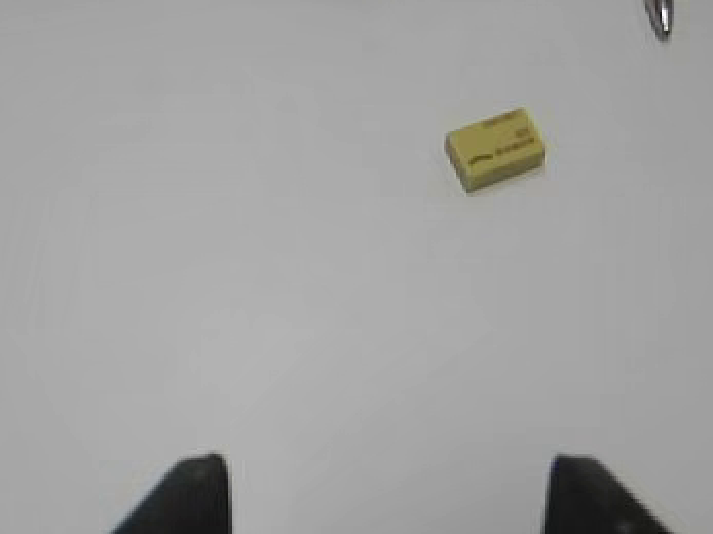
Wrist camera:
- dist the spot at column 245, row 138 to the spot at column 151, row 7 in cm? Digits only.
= 7.6
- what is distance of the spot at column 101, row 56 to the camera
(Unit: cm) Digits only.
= 40.2
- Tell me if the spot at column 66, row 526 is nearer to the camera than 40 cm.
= yep
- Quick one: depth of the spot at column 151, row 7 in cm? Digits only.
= 41.2
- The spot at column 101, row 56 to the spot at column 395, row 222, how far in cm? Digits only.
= 13.7
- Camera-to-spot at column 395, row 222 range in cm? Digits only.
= 36.9
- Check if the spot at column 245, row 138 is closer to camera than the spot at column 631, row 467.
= nope
